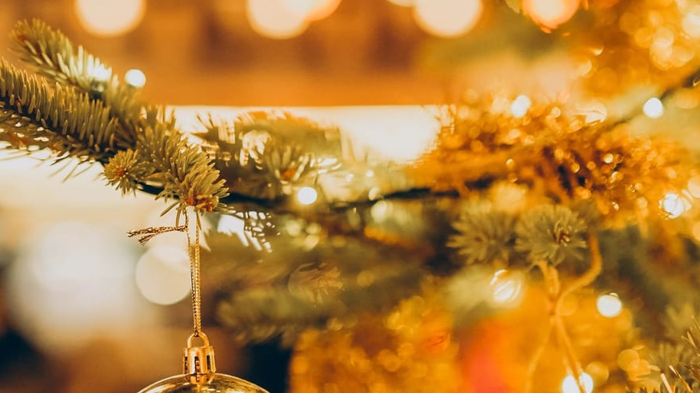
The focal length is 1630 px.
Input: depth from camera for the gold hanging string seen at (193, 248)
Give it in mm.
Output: 565 mm
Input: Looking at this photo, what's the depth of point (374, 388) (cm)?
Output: 69.3 cm
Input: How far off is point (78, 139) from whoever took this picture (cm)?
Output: 54.0 cm
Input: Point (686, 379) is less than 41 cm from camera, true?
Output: no
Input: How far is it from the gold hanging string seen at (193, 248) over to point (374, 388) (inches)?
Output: 6.1 in
